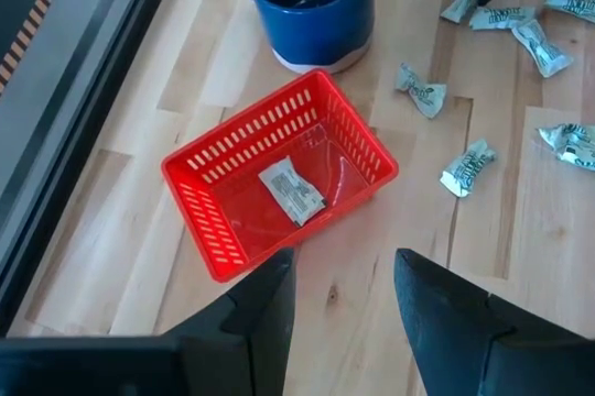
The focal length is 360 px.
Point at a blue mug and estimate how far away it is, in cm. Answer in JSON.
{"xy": [318, 29], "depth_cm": 28.8}
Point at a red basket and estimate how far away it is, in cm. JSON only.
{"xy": [304, 125], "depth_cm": 32.5}
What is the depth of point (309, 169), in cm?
32.0
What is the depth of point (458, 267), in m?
0.277
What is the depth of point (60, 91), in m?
1.544
